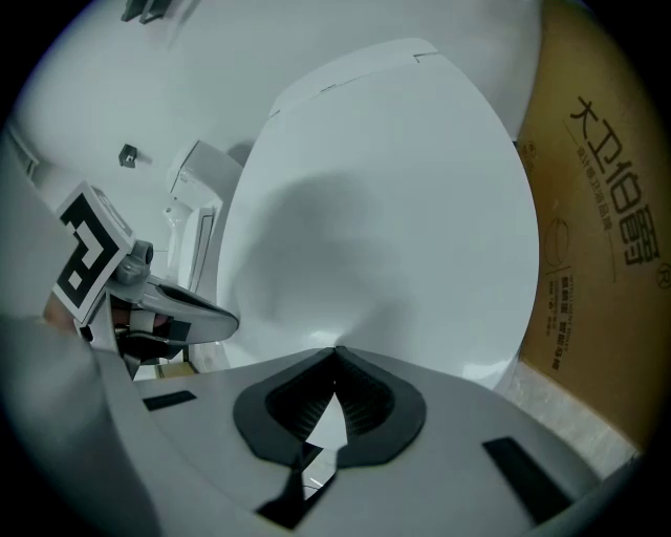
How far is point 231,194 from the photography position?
0.597m

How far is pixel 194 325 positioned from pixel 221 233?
0.670 m

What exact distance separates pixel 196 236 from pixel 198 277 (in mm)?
168

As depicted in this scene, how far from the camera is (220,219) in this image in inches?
22.97

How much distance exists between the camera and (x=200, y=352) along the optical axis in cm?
135.6

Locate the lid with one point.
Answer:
(388, 211)

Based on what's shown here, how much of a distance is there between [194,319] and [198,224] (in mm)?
656

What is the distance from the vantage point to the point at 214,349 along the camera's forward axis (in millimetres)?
1195

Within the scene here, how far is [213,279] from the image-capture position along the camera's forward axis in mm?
608

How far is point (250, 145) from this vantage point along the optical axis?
63.5cm

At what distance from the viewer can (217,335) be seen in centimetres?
12.8

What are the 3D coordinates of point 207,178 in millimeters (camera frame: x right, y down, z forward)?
(-535, -388, 488)

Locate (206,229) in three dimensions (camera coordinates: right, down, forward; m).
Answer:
(-0.551, -0.184, 0.543)

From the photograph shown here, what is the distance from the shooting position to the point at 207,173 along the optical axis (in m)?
0.481
